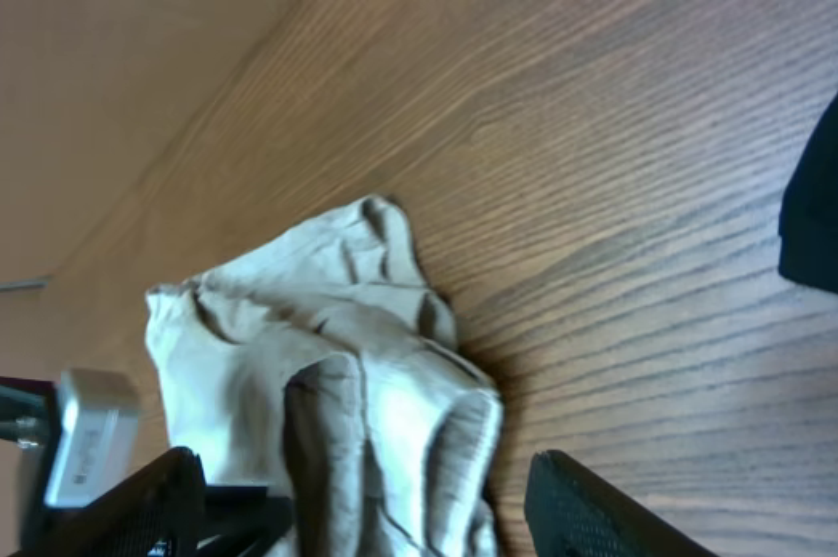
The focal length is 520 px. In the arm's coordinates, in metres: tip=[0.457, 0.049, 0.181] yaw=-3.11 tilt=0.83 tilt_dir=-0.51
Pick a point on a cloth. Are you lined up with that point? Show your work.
Cloth: pixel (330, 407)
Going straight down, the gripper lands at: (654, 353)
Gap right in the image ≈ -0.147 m
Gap up in the image ≈ -0.041 m
Image right, in the arm's axes = (cos(yaw), sin(yaw)) = (cos(-3.11), sin(-3.11)) = (-1.000, -0.032)
Image up, in the arm's axes = (-sin(yaw), cos(yaw)) = (0.032, -1.000)
Move = gap right * image right + gap up * image up = -0.147 * (-1.000, -0.032) + (-0.041) * (0.032, -1.000) = (0.146, 0.046) m
Goal = tip + move = (0.457, 0.049) + (0.146, 0.046) = (0.603, 0.095) m
Length of the move = sqrt(0.146^2 + 0.046^2) = 0.153 m
Lined up (within 0.02 m)? 0.153 >= 0.02, so no
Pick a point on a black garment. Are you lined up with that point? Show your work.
Black garment: pixel (829, 229)
Going straight down, the gripper lands at: (654, 353)
Gap right in the image ≈ 0.058 m
Gap up in the image ≈ 0.052 m
Image right, in the arm's axes = (cos(yaw), sin(yaw)) = (cos(-3.11), sin(-3.11)) = (-1.000, -0.032)
Image up, in the arm's axes = (-sin(yaw), cos(yaw)) = (0.032, -1.000)
Move = gap right * image right + gap up * image up = 0.058 * (-1.000, -0.032) + 0.052 * (0.032, -1.000) = (-0.056, -0.054) m
Goal = tip + move = (0.457, 0.049) + (-0.056, -0.054) = (0.401, -0.005) m
Length of the move = sqrt((-0.056)^2 + (-0.054)^2) = 0.078 m
Lined up (within 0.02 m)? 0.078 >= 0.02, so no
